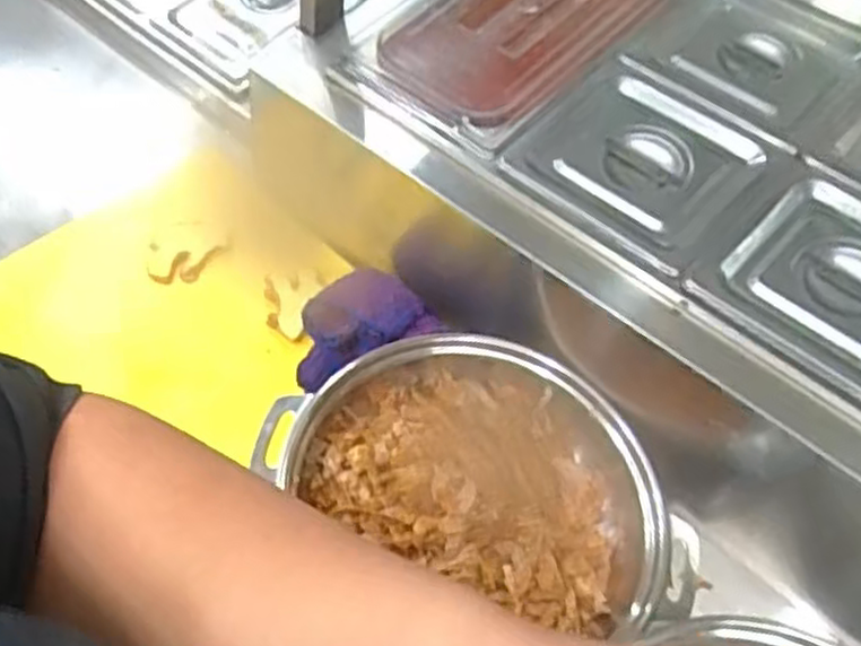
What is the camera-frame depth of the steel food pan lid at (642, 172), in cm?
66.9
